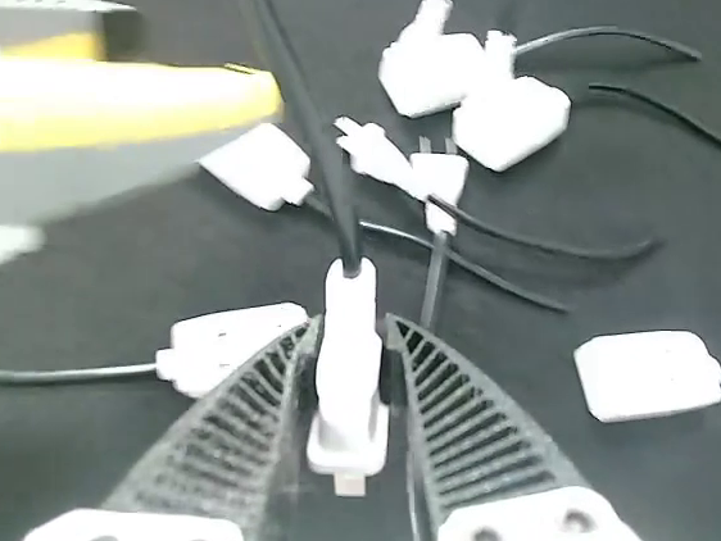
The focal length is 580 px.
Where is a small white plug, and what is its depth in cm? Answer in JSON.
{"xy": [259, 164], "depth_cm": 25.8}
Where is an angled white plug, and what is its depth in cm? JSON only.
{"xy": [651, 374], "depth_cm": 23.3}
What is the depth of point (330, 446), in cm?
11.8
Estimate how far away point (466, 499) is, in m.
0.083
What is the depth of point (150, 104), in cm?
12.1
